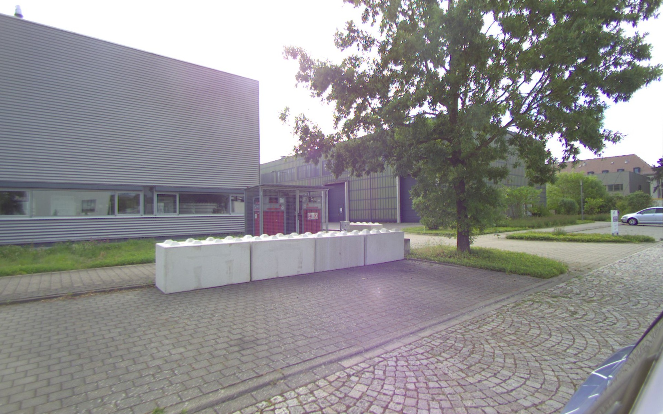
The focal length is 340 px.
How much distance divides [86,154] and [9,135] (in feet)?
8.00

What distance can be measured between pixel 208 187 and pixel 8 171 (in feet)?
24.5

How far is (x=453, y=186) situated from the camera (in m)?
10.7

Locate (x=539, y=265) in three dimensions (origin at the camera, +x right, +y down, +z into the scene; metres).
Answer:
(4.99, 1.40, 8.07)

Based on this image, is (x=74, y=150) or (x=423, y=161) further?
(x=74, y=150)

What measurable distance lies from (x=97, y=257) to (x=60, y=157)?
24.8 feet

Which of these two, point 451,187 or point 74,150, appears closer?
point 451,187

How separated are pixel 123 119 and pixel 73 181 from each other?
3263 mm

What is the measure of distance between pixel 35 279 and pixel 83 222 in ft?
27.8

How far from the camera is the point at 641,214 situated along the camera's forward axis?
2924 cm

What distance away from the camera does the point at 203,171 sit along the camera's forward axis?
17411 millimetres

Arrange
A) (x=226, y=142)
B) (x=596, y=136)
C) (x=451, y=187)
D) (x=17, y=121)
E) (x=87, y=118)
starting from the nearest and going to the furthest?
(x=596, y=136)
(x=451, y=187)
(x=17, y=121)
(x=87, y=118)
(x=226, y=142)

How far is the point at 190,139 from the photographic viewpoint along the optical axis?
17048 millimetres

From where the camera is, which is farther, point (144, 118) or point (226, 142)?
point (226, 142)

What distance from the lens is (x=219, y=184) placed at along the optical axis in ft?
58.7

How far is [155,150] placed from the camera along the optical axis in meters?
16.0

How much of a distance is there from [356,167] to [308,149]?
1.74 m

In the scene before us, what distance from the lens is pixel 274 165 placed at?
189 ft

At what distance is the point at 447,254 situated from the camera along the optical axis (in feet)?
33.0

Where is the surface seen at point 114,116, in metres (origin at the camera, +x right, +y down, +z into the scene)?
(-9.33, -3.65, 15.03)

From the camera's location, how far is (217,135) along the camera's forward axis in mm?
17926

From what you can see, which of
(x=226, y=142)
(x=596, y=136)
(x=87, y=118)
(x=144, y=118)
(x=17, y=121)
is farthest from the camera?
(x=226, y=142)

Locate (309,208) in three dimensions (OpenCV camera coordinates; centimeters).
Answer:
(-68, 19, 1339)
